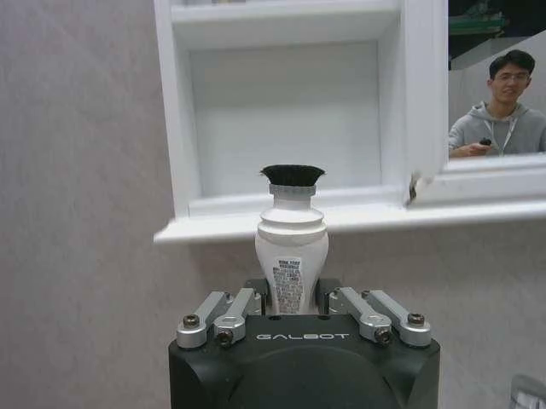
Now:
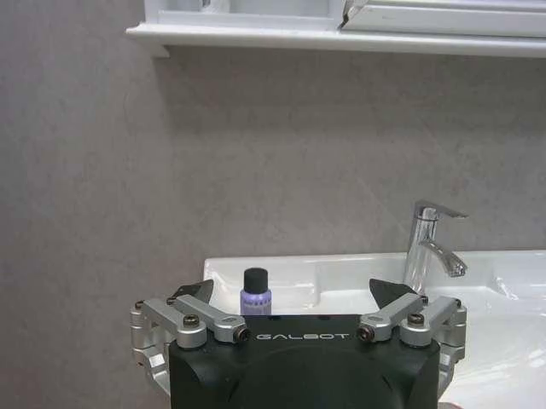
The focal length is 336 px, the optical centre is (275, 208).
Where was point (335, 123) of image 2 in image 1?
[397, 279]
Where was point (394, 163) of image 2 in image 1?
[473, 316]
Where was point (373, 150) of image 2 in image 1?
[445, 304]
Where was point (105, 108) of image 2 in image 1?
[132, 284]
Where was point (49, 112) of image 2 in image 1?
[73, 293]
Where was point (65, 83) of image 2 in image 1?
[89, 260]
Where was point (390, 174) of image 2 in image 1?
[469, 329]
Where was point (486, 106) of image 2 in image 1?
out of view
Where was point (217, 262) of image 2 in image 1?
out of view
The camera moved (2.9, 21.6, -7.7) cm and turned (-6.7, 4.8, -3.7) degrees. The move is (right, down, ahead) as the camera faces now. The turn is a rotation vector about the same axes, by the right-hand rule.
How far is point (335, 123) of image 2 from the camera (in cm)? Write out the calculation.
In image 1: (397, 279)
Lens distortion: small
Without the rotation = (397, 279) rotated by (6.7, -4.8, 3.7) degrees = (361, 244)
Disparity in y = 244 − 123 = 121 px
Pixels from centre = 244 − 208 = 36 px
Depth = (focal length × move down − pixels from centre × move ahead) ÷ disparity = (336 × 21.6 − 36 × (-7.7)) ÷ 121 = (7257.6 − (-277.2)) ÷ 121 = 7534.8 ÷ 121 = 62.3 cm
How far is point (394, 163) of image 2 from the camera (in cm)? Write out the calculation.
In image 1: (473, 316)
Lens distortion: small
Without the rotation = (473, 316) rotated by (6.7, -4.8, 3.7) degrees = (426, 281)
Disparity in y = 281 − 163 = 118 px
Pixels from centre = 281 − 208 = 73 px
Depth = (focal length × move down − pixels from centre × move ahead) ÷ disparity = (336 × 21.6 − 73 × (-7.7)) ÷ 118 = (7257.6 − (-562.1)) ÷ 118 = 7819.7 ÷ 118 = 66.3 cm
